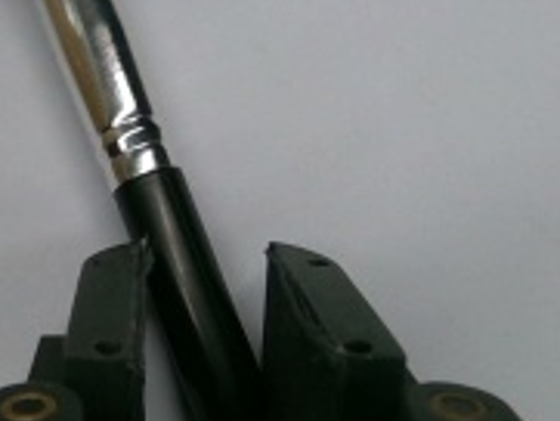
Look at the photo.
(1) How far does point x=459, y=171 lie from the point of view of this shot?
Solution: 12.6 cm from the camera.
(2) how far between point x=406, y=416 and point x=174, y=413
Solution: About 4.4 cm, straight-line.
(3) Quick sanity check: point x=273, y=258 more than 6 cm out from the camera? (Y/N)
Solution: Y.
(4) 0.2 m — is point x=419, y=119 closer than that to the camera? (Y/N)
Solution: Y.
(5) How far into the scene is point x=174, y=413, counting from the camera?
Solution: About 10.2 cm.
